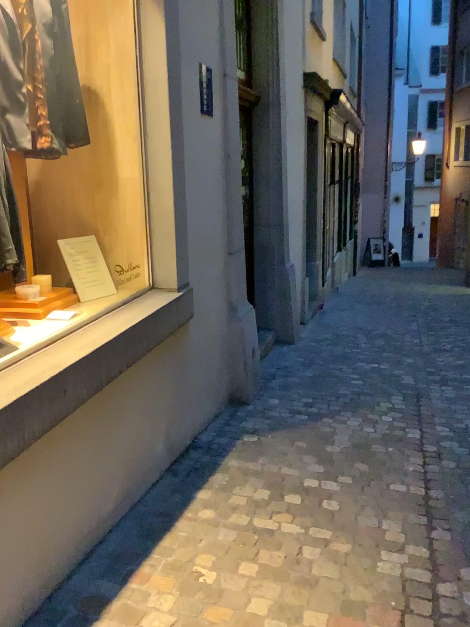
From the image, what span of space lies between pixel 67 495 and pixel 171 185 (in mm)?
1638

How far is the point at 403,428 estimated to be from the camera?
12.9 ft

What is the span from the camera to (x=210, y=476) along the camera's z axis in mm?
3076

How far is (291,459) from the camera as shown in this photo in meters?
3.35

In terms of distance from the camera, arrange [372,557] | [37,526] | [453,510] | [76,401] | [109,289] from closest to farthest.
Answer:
[37,526]
[76,401]
[372,557]
[453,510]
[109,289]

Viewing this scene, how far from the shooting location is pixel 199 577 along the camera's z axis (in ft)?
7.27

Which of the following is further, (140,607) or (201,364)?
(201,364)

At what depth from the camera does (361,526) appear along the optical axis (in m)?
2.65

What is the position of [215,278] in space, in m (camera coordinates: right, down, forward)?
(-0.12, -0.23, 3.83)

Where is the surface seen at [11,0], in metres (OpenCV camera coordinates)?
(-0.94, -1.32, 2.44)

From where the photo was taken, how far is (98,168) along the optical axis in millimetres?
3123

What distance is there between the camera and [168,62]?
10.2 feet

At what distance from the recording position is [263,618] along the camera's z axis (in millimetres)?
2021

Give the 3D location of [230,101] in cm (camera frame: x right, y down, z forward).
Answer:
(-3, -136, 375)

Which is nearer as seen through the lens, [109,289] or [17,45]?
[17,45]

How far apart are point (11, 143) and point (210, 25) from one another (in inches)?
59.5

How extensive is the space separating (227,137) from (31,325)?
75.8 inches

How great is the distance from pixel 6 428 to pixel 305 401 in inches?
118

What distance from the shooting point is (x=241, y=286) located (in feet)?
14.7

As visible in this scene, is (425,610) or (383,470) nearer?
(425,610)

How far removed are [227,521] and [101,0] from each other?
2578mm

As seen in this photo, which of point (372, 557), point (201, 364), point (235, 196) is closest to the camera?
point (372, 557)

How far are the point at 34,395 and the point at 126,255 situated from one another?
58.0 inches
